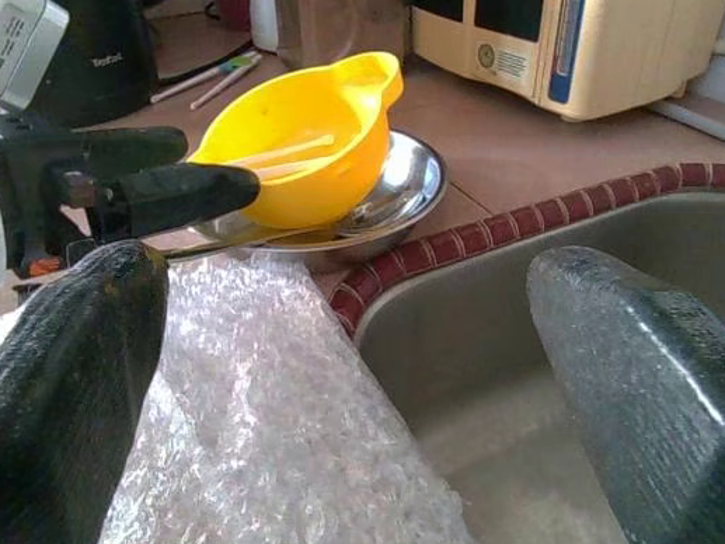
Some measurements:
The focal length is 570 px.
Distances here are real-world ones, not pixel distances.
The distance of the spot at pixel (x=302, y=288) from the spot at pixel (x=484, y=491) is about 20.9 centimetres.
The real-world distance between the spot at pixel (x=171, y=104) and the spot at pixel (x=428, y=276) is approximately 34.4 centimetres.
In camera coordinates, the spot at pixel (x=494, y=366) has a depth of 39.4 centimetres.
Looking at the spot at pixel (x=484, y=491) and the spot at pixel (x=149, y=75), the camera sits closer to the spot at pixel (x=484, y=491).
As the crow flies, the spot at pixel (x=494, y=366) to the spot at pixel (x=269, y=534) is 25.8 centimetres.
